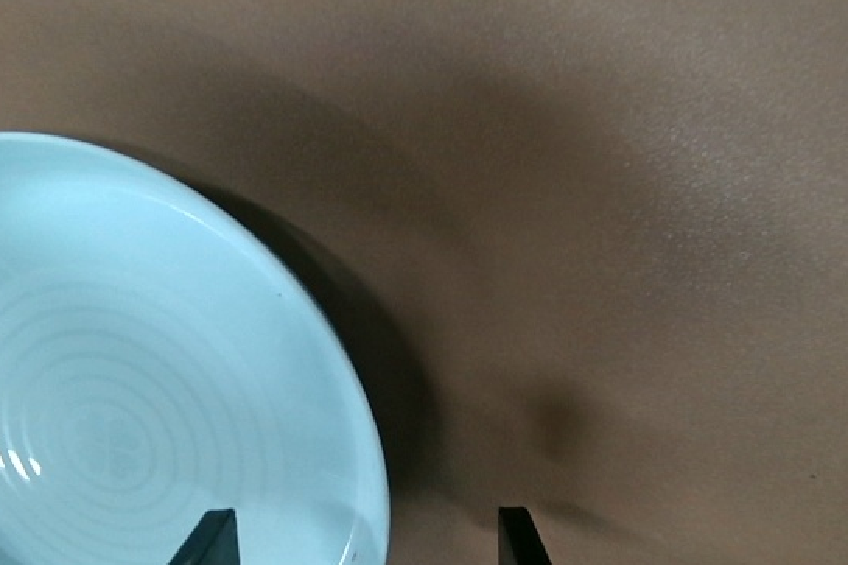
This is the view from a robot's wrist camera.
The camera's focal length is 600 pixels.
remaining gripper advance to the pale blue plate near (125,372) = 1.5 centimeters.
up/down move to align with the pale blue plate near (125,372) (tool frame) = 4.1 centimeters up.
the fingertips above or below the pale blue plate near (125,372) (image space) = Below.
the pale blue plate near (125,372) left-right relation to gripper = Left.
